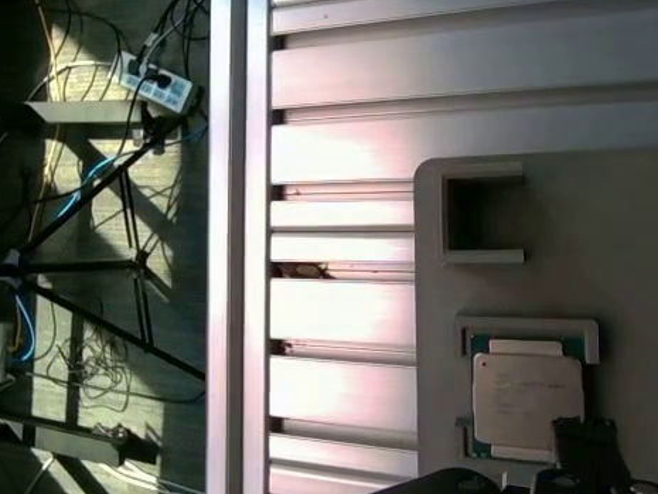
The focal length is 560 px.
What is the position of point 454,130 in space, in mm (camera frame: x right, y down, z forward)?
(58, -54, 258)

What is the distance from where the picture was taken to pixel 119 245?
1.203 meters

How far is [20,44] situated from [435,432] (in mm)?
1397

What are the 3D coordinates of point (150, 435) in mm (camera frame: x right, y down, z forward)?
(-382, 402, 1210)

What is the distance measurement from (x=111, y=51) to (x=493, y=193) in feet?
3.872

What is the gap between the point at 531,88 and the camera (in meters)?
0.252

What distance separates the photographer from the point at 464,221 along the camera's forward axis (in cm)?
25.0

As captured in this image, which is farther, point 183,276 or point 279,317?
point 183,276

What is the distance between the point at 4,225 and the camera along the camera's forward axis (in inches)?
50.25

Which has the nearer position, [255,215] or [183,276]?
[255,215]

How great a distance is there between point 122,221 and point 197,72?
0.359 metres

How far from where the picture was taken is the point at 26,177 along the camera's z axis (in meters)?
1.268

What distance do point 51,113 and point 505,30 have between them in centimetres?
119.9

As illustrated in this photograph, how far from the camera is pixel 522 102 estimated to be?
25.4 cm

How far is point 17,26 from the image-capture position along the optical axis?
4.179 feet

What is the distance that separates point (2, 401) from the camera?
4.234ft

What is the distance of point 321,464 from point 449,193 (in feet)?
0.472

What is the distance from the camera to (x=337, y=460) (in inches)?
10.75

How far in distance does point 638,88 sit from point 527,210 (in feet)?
0.239

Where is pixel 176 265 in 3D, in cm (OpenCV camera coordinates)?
(-32.2, 3.8, 117.9)

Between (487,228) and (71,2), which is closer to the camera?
(487,228)
